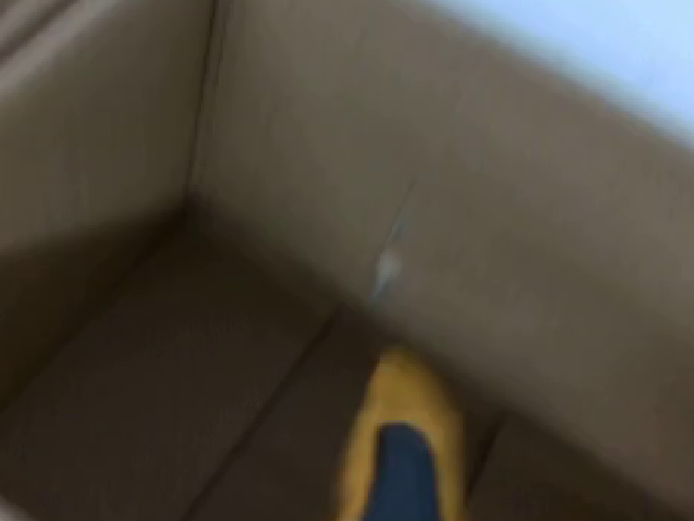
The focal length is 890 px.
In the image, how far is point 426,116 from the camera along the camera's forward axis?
28.1 cm

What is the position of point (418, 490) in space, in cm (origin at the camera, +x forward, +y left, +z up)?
(9.5, -0.7, -2.4)

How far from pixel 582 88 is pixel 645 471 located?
0.626 feet

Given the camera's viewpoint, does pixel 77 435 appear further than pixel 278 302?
No

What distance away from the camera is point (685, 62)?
24.7cm

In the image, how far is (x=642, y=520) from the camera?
402mm

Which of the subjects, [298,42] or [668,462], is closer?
[298,42]

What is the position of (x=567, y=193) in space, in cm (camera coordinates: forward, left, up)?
(27.6, -6.6, 2.0)

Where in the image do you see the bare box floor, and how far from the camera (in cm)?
[151, 422], 36.9 cm

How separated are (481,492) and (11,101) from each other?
254 millimetres

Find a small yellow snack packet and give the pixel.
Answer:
(416,387)

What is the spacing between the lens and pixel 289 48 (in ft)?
0.949

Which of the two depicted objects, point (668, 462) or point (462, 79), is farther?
point (668, 462)

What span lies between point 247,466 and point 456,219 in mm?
140

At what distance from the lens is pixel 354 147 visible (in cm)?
31.2

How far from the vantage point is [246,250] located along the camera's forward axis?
0.411 meters

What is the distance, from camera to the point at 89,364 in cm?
37.2

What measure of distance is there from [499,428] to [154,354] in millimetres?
155

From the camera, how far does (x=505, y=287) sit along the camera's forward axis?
329 mm
